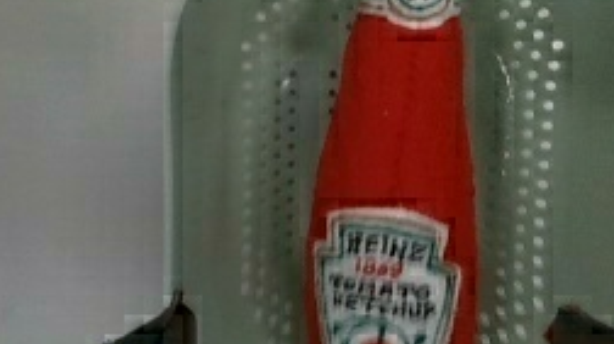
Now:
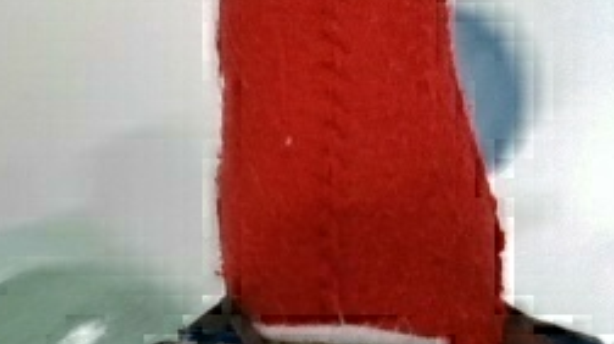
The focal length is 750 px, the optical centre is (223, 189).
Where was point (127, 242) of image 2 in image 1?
out of view
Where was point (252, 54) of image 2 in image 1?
moved
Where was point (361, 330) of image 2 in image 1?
moved
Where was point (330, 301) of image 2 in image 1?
moved
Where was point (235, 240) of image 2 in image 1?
moved
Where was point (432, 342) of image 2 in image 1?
moved
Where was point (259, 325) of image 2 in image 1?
on the gripper
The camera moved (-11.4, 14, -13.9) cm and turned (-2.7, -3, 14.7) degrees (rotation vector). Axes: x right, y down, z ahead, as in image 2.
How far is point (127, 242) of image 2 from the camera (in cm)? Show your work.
Same point in image 1: out of view, so can't triangulate
Estimated depth: about 41.9 cm
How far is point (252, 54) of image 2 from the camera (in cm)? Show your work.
Same point in image 1: it moved, so can't triangulate
Estimated depth: about 14.8 cm
